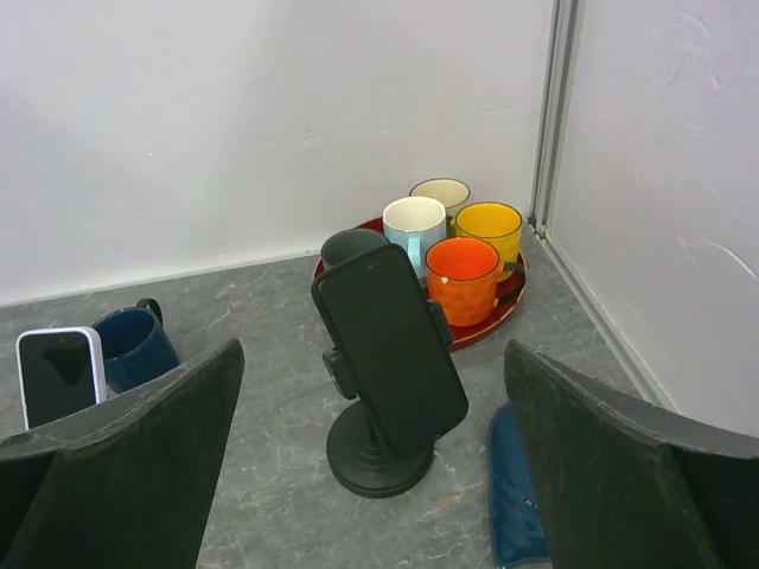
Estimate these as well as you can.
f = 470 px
Prompt: If a robot sorting these two by position mixed up its rule and ordered them right-to-left instead of left-to-right, which comes first, the blue mug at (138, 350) or the phone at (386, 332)?
Response: the phone

Prompt: Compared with the blue mug, does the phone need the focus ring turned more toward minimum focus?
Response: yes

Prompt: Cutting a strip off one side of this photo to lose the blue mug but keep the phone, which side should I cut, left or right?
Response: left

Prompt: Would the phone need a longer hook than the blue mug to pull it in to the camera?
Response: no

